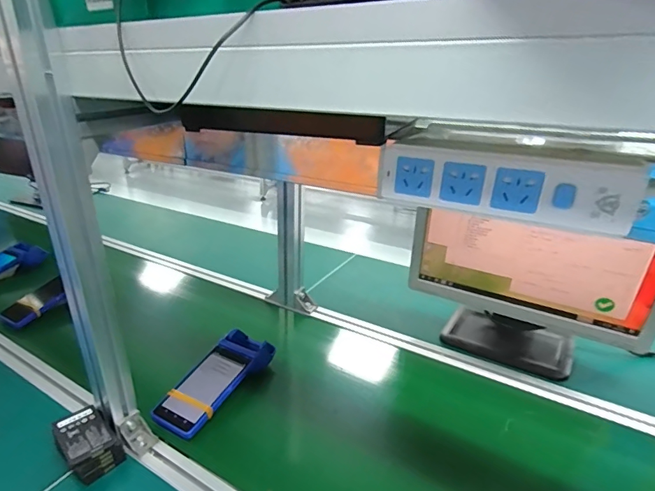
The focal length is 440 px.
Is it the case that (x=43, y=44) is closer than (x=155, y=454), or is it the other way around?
(x=43, y=44)

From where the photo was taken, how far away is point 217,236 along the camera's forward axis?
146.2cm

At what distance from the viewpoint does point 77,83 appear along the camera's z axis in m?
0.423

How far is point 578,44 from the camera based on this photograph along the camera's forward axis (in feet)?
0.757

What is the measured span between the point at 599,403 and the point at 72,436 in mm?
796

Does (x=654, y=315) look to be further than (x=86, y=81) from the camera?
Yes

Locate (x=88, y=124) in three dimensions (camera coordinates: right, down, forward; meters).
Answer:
(-0.253, -0.126, 0.443)

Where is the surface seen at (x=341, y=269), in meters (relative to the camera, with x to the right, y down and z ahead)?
(0.028, 0.064, 1.105)

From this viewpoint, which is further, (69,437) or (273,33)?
(69,437)

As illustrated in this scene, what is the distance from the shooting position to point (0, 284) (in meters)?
0.992

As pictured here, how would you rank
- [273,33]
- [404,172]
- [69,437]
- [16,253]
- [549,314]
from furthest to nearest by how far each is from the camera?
1. [16,253]
2. [549,314]
3. [69,437]
4. [404,172]
5. [273,33]

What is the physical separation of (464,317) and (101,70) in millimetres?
766

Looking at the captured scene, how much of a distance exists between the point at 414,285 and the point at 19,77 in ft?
2.322

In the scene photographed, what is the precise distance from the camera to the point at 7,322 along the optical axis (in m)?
0.808

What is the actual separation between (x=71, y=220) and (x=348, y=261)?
0.771 meters

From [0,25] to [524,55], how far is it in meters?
0.424

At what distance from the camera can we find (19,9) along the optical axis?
14.61 inches

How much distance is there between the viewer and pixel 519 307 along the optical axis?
823 millimetres

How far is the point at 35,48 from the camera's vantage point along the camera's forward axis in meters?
0.393

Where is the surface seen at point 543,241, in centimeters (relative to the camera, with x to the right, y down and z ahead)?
(33.6, -0.1, 75.4)

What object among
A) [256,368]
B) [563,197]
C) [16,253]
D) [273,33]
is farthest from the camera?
[16,253]

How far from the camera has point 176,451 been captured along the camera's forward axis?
57.2 centimetres

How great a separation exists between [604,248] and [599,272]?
0.041 meters
